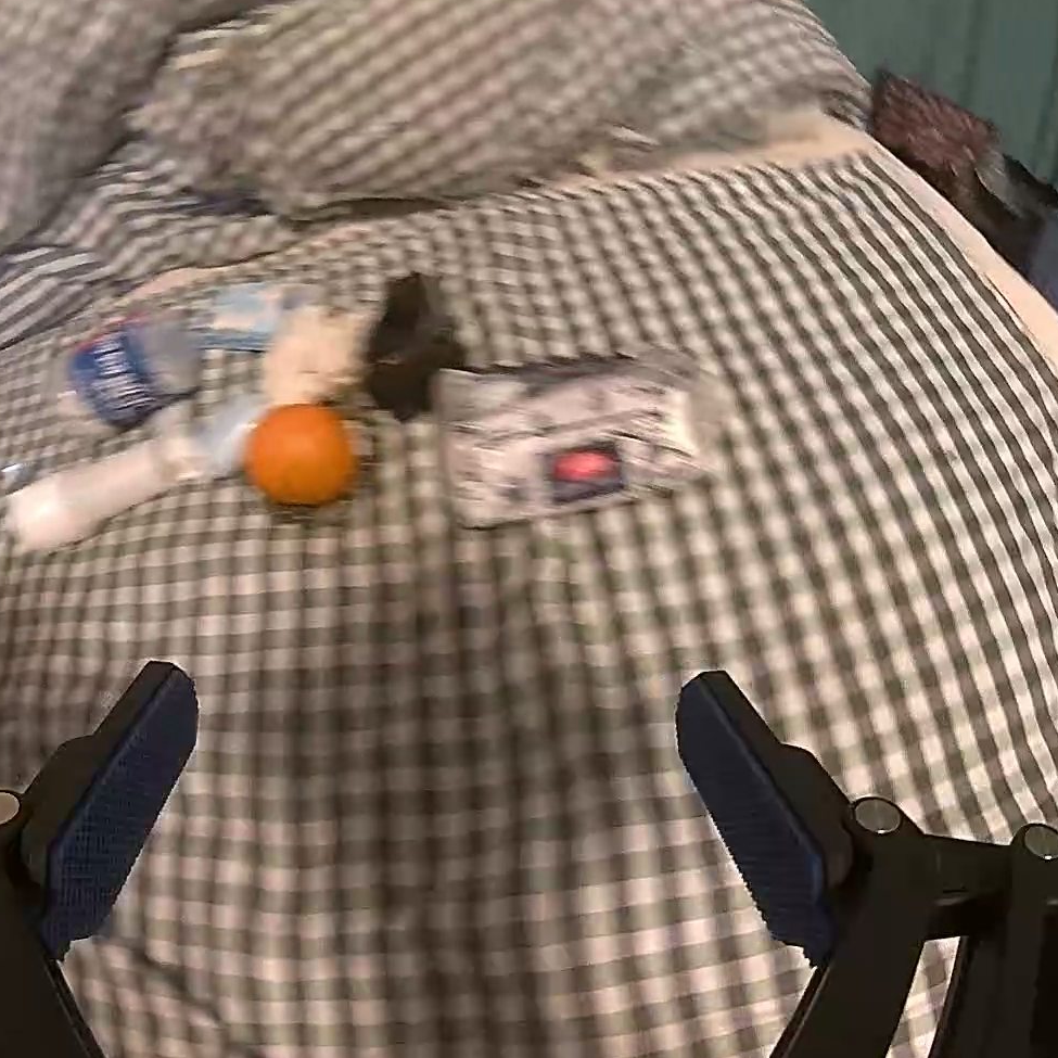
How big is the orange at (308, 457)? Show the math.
True size: about 5.8 cm
Endpoints: (243, 457), (364, 457)
Apparent size = 364 - 243 = 121 px
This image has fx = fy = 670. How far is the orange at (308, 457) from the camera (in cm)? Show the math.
Distance = focal length * true size / apparent size = 670 * 5.8 / 121 = 32.1 cm
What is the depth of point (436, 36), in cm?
35.1
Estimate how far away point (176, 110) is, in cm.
38.6
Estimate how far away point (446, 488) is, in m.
0.320
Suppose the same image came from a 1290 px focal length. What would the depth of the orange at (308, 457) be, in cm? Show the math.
Distance = focal length * true size / apparent size = 1290 * 5.8 / 121 = 61.8 cm
